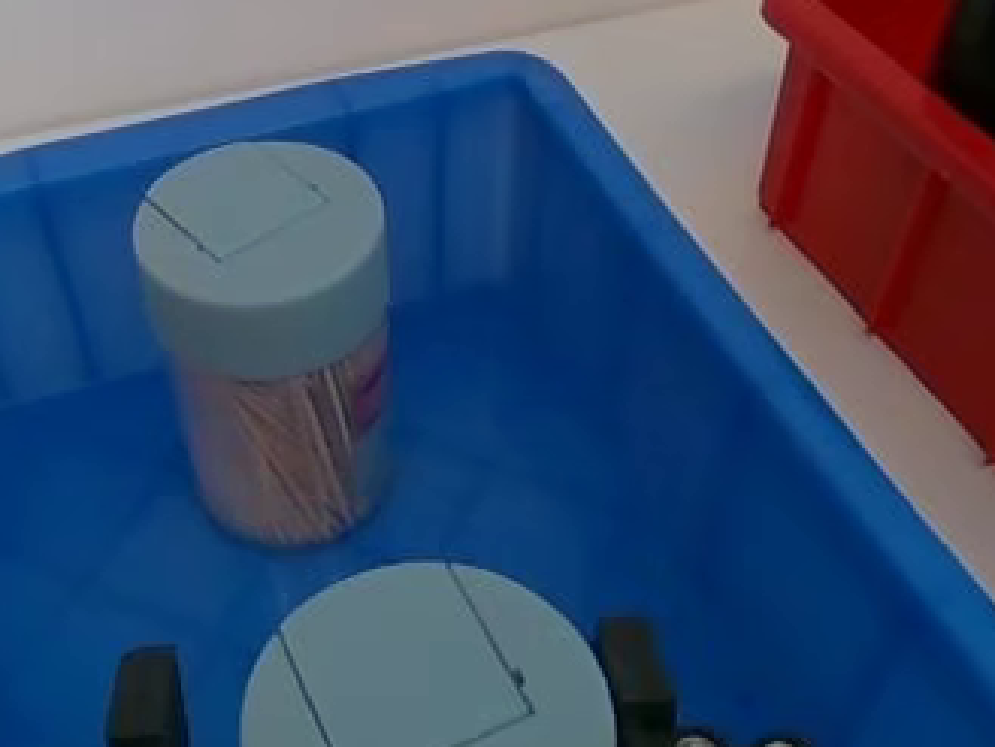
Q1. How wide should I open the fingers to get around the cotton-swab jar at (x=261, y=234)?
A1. 0.041 m.

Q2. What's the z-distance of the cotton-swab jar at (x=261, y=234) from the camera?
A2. 0.220 m.

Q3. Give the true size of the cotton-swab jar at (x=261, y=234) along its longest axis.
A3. 0.088 m.

